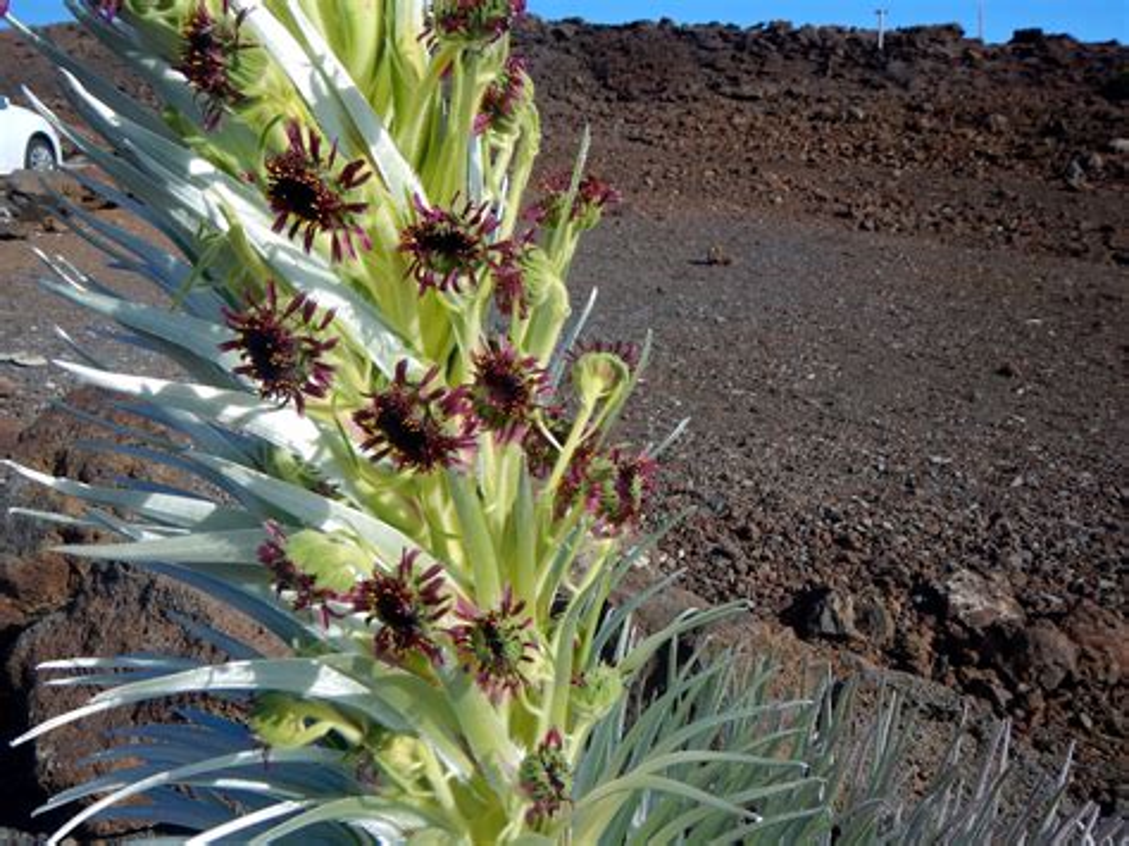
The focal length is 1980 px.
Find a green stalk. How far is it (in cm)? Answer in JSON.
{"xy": [475, 539], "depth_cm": 72.4}
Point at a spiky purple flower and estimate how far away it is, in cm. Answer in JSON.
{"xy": [317, 194], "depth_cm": 66.9}
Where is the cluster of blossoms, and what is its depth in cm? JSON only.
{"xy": [418, 618], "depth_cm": 68.5}
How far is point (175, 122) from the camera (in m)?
0.708
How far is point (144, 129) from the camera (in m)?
0.694
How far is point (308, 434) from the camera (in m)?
0.707
